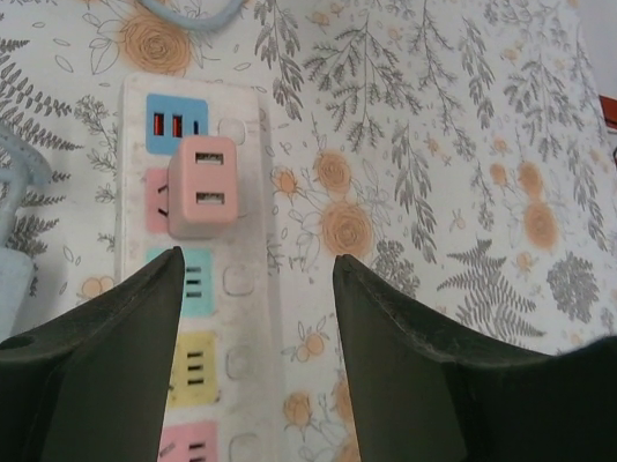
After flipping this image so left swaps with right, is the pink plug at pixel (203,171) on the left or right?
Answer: right
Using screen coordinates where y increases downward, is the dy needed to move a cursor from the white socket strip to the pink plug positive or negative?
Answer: negative
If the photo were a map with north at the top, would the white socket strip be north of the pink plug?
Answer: no
